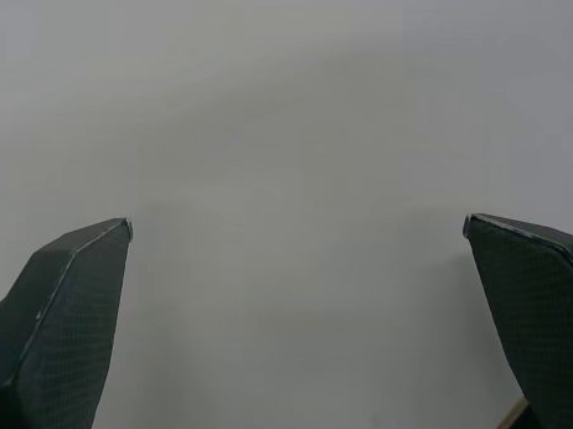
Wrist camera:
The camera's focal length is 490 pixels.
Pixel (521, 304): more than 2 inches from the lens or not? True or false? true
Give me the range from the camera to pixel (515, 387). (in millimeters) Pixel (515, 387) sits about 93 millimeters away.
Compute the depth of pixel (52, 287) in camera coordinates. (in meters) Estimated at 0.063 meters.
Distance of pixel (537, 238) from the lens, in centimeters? Roughly 8.0 centimeters from the viewpoint.
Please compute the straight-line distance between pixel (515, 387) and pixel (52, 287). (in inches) They're about 3.2 inches apart.
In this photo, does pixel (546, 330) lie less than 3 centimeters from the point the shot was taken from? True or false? false
